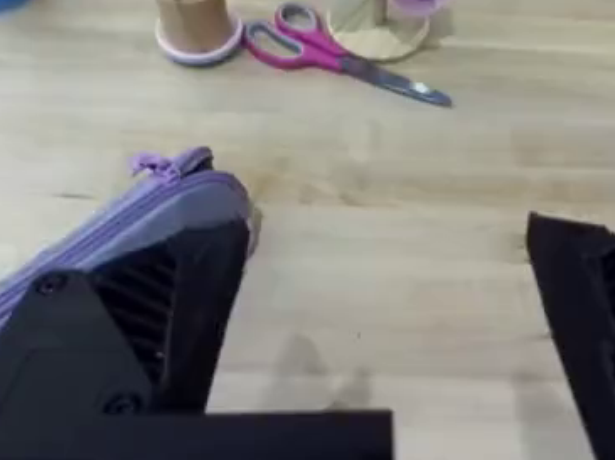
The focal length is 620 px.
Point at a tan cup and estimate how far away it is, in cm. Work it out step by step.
Position in the image: (194, 16)
Edge pixels: (160, 17), (224, 1)
Size in the image = √((224 − 160)² + (17 − 1)²) = 66 px
Actual size ≈ 5.6 cm
Distance from the camera = focal length × actual size ÷ size in the image = 620 × 5.6 ÷ 66 = 52.6 cm
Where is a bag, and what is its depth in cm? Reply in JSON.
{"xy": [191, 196], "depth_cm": 39.6}
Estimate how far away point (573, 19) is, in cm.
63.4
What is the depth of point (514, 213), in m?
0.52
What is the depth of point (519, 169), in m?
0.54
